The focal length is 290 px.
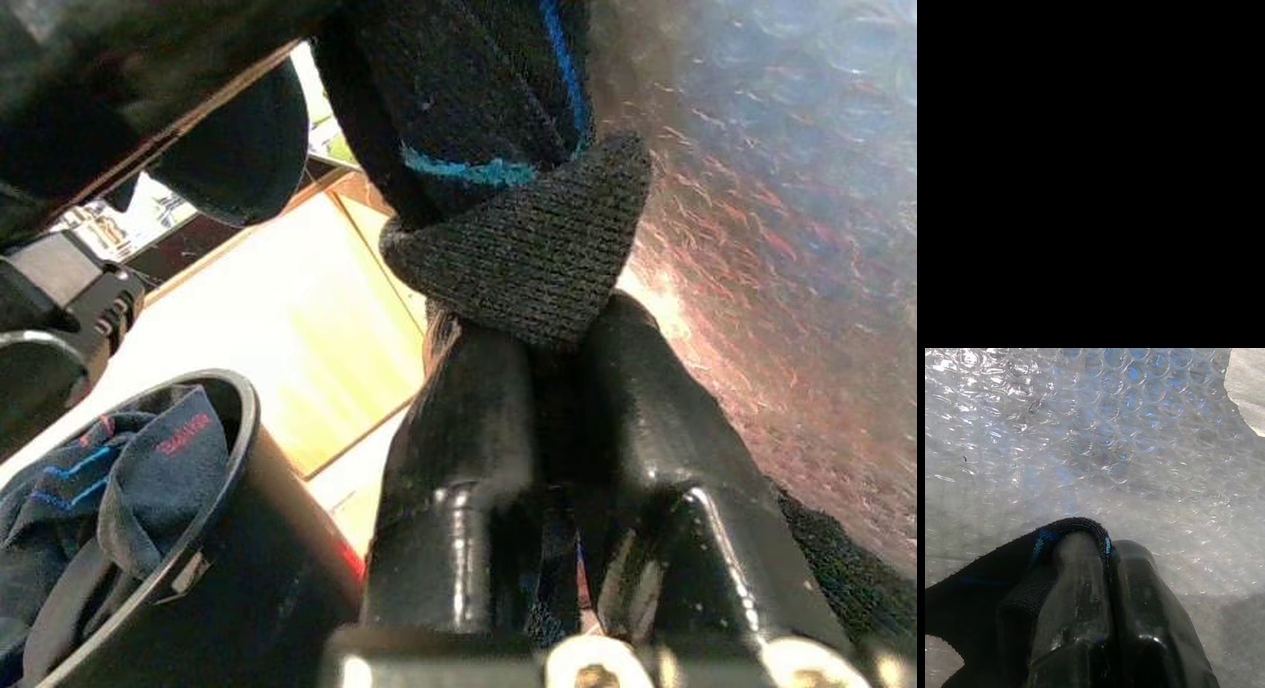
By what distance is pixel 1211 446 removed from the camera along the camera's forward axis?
0.121 meters

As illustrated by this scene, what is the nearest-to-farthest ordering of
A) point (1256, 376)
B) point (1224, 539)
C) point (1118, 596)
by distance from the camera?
point (1118, 596), point (1256, 376), point (1224, 539)

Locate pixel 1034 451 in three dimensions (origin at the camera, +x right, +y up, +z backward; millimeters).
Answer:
(-24, 27, -115)

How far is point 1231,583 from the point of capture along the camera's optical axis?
153 mm

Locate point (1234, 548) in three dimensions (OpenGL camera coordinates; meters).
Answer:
(0.068, -0.015, -0.143)

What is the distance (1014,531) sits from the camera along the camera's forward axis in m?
0.127

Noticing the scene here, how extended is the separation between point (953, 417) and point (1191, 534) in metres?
0.115

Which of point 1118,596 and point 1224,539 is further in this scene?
point 1224,539

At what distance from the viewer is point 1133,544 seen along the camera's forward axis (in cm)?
9.2

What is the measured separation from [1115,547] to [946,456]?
0.079 meters

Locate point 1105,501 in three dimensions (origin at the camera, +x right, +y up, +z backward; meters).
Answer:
(0.005, 0.007, -0.125)

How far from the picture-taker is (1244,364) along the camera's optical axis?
0.107 m

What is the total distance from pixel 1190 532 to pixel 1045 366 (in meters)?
0.094

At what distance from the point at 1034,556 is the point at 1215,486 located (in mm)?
83

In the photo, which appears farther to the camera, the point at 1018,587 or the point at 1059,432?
the point at 1059,432

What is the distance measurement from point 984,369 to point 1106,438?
52 mm

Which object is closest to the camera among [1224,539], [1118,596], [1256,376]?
[1118,596]

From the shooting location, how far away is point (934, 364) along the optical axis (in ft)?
0.328

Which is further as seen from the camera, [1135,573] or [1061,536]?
[1061,536]

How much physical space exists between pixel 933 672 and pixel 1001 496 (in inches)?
5.39

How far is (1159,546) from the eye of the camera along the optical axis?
0.451 ft

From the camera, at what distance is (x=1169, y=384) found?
10.8 cm

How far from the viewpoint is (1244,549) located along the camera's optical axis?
0.144 m
